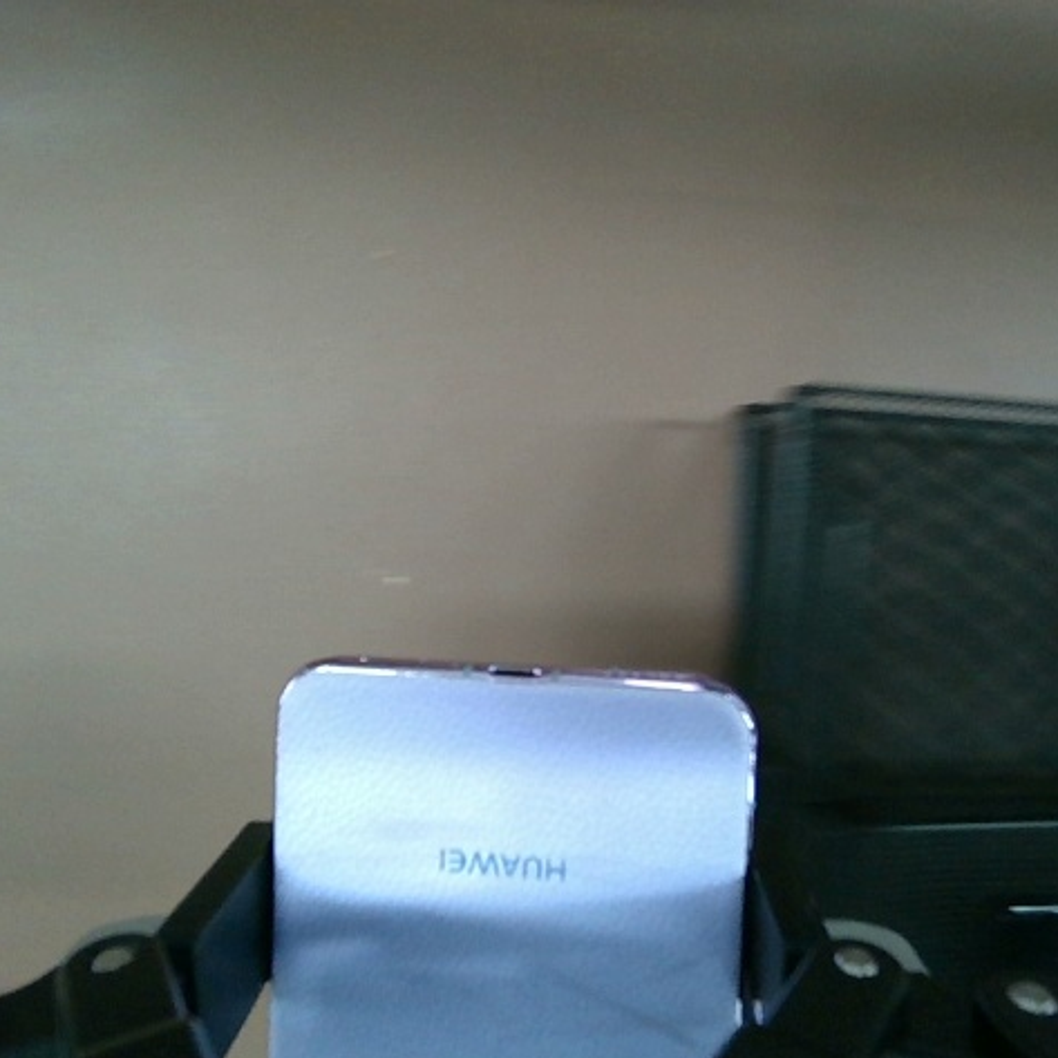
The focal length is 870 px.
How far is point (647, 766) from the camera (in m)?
0.13
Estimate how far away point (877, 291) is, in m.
0.40
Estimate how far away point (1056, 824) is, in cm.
25.0
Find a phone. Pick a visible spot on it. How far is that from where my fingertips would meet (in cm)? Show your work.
Where the fingertips would meet: at (518, 855), depth ~ 16.4 cm
Phone: at (513, 844), depth ~ 13.3 cm
Ahead = object depth - fingertip depth = 13.3 - 16.4 = -3.1 cm
Right of the fingertips ~ 0.1 cm
Down from the fingertips ~ -1.3 cm
Distance = sqrt(ahead**2 + right**2 + down**2) = sqrt((-3.1)**2 + 0.1**2 + (-1.3)**2) = 3.4 cm
